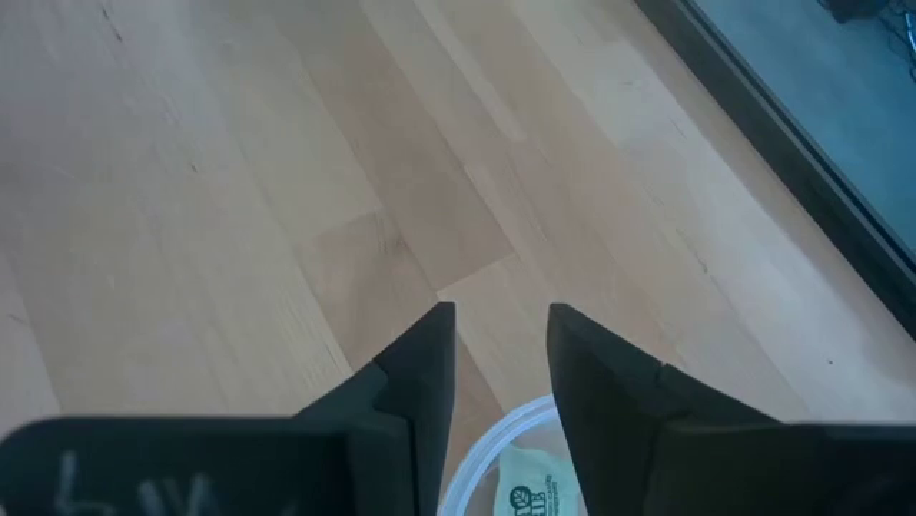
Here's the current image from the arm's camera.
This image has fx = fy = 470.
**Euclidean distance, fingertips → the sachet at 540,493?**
107 mm

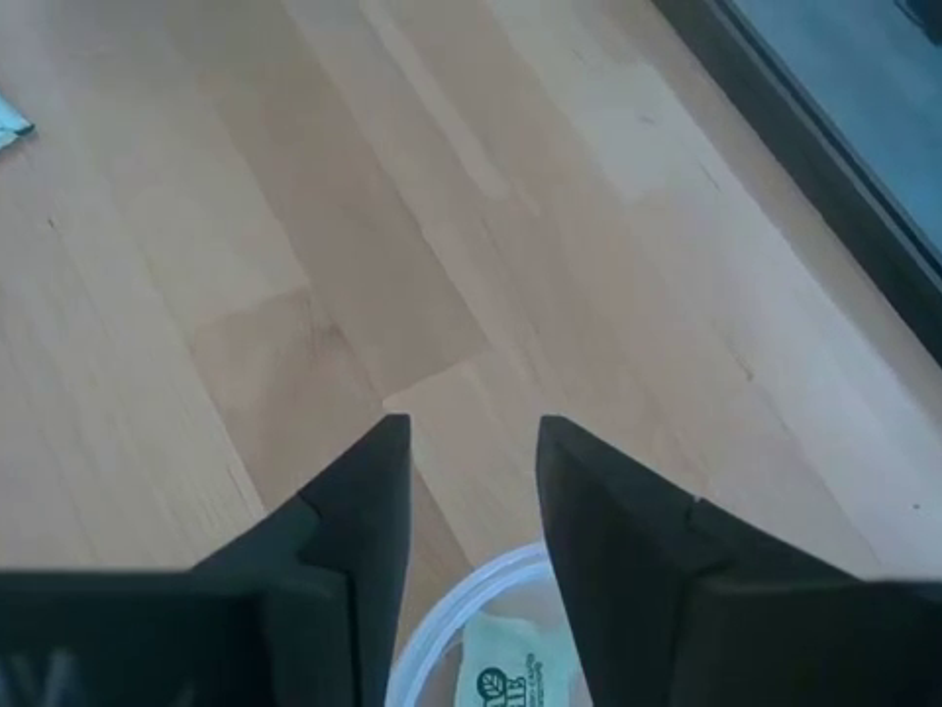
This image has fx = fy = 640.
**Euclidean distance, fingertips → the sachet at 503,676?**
106 mm

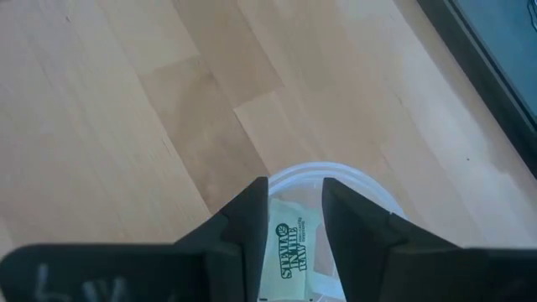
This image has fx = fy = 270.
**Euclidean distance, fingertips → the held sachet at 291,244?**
80 mm

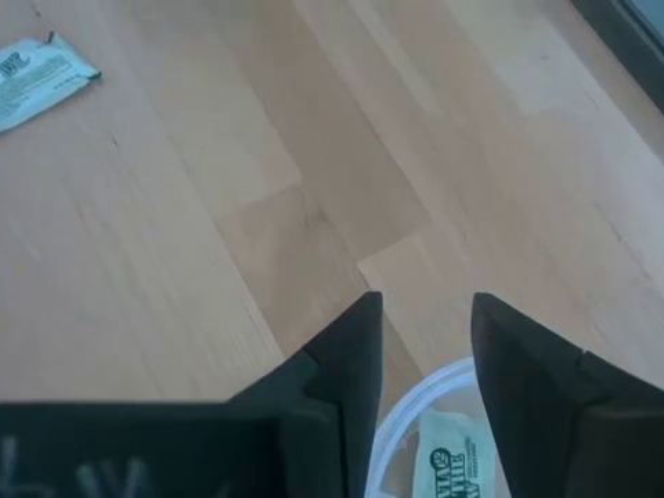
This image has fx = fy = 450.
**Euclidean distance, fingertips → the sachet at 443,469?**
100 mm

